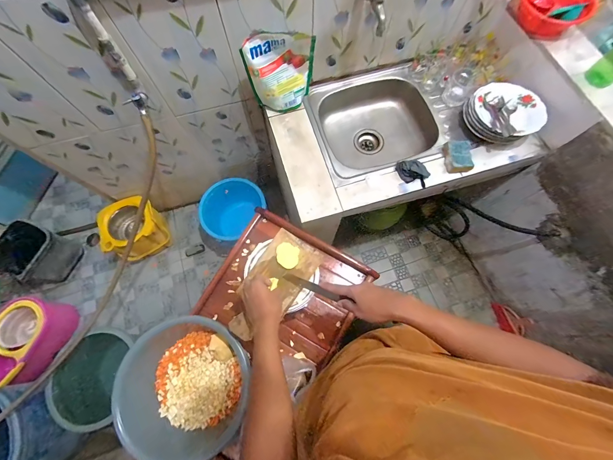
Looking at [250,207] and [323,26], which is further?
[250,207]

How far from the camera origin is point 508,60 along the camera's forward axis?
2.913ft

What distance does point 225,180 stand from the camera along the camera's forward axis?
4.162 feet

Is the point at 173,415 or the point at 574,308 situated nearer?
the point at 173,415

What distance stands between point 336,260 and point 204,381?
48.3cm

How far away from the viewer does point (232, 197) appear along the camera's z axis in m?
1.29

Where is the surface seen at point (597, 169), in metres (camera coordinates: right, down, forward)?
(0.837, -0.175, 0.786)

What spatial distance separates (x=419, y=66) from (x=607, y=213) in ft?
2.38

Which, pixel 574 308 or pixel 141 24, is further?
pixel 574 308

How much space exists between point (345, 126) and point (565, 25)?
68.7 cm

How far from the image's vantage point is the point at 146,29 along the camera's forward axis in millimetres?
657

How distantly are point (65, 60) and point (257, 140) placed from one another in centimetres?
64.6

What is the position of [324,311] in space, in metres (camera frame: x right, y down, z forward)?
(0.053, 0.242, 0.810)

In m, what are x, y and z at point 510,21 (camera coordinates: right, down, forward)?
(0.628, -0.641, 0.832)

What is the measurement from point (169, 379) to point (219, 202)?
0.77m

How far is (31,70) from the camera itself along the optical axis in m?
0.68

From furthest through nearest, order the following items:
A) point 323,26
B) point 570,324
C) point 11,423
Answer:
point 570,324, point 11,423, point 323,26

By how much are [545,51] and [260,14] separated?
32.15 inches

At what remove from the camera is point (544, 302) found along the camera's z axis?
1.09 m

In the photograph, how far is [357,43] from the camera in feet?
2.80

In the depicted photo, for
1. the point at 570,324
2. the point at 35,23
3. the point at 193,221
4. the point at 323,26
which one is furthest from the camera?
the point at 193,221

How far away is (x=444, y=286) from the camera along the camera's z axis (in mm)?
1422

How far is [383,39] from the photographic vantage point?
86.6cm
